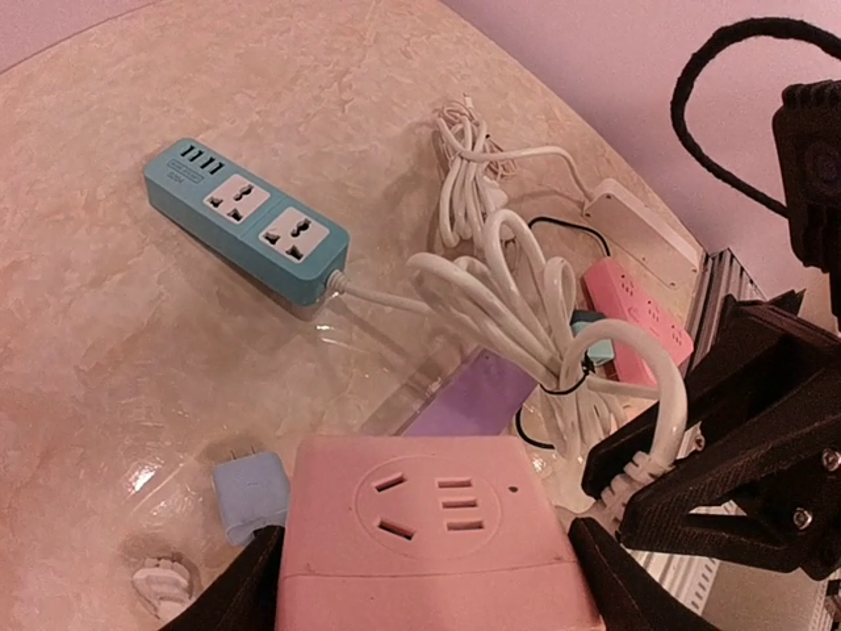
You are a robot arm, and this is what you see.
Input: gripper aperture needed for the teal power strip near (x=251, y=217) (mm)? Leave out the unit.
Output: 59
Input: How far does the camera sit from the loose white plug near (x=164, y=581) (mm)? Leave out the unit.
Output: 188
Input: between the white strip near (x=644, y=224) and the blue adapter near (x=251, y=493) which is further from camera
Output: white strip
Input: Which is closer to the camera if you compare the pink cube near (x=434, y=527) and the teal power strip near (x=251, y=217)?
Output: pink cube
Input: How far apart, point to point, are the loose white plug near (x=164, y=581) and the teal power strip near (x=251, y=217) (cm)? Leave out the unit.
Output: 23
